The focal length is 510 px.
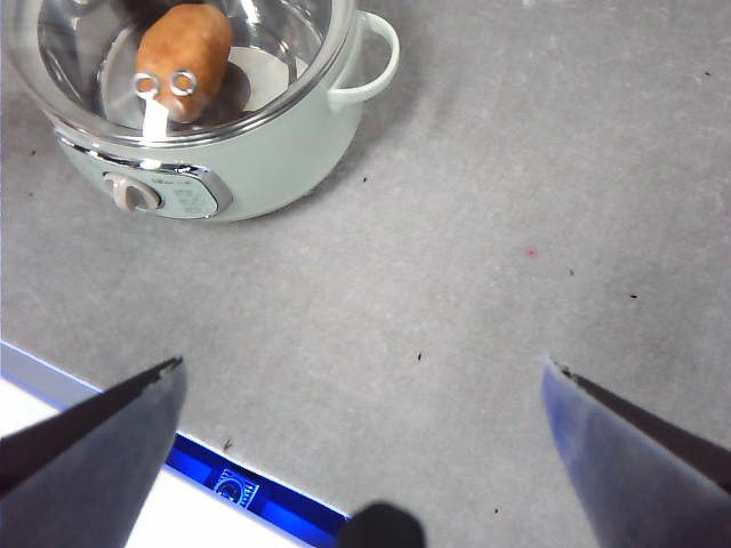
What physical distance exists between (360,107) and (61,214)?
276 millimetres

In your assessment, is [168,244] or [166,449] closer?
[166,449]

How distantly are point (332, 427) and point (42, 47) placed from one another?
33.6 cm

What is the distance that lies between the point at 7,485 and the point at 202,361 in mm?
358

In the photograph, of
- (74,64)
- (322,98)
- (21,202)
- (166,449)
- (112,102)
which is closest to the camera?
(166,449)

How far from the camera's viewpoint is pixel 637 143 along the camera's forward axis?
479 millimetres

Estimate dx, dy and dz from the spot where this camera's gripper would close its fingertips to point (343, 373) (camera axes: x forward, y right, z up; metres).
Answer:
(0.281, -0.025, -0.056)

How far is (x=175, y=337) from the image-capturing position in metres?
0.42

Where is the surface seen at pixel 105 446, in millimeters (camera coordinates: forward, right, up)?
(93, -48, -31)

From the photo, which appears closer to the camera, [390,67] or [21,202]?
[390,67]

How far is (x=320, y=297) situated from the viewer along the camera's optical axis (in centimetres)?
43.4

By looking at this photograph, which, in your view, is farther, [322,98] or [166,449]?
[322,98]

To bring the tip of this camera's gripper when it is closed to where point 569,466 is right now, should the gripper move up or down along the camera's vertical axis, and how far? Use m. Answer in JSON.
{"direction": "down", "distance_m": 0.019}

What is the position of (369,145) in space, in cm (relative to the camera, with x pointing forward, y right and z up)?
(47.7, -0.5, 11.8)

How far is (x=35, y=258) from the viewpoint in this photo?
439 millimetres

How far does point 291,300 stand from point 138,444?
330 millimetres

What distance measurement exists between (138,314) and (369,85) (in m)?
0.26

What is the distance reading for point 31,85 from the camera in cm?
32.4

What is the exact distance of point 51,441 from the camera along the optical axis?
0.09m

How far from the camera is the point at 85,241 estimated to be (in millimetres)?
445

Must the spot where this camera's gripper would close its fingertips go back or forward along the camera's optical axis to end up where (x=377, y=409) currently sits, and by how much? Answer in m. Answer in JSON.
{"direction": "forward", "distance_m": 0.273}

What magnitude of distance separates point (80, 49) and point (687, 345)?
0.54 m

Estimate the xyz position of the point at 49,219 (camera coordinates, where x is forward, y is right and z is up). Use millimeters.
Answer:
(450, -282, 46)

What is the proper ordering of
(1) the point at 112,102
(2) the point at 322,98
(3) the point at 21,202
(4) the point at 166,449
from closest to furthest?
(4) the point at 166,449 < (2) the point at 322,98 < (1) the point at 112,102 < (3) the point at 21,202

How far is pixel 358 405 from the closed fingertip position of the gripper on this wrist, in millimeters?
285

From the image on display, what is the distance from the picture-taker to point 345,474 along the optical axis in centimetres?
39.2

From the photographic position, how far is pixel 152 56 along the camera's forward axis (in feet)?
1.22
